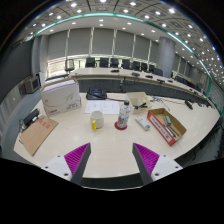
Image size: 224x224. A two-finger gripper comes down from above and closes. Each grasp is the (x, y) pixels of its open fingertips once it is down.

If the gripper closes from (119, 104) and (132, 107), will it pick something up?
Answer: Yes

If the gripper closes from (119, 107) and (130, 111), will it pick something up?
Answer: No

